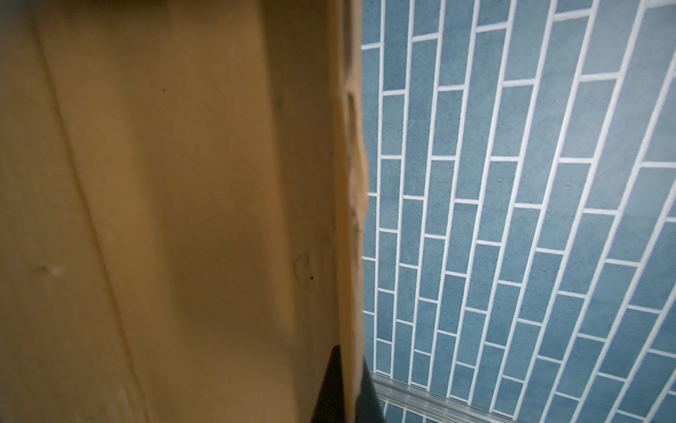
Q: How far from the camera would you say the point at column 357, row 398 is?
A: 6.8 cm
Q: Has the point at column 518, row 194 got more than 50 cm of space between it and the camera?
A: no
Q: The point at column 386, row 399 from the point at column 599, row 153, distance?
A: 57.2 cm
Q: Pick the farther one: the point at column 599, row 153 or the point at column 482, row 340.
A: the point at column 482, row 340
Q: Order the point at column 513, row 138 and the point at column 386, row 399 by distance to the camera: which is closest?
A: the point at column 513, row 138
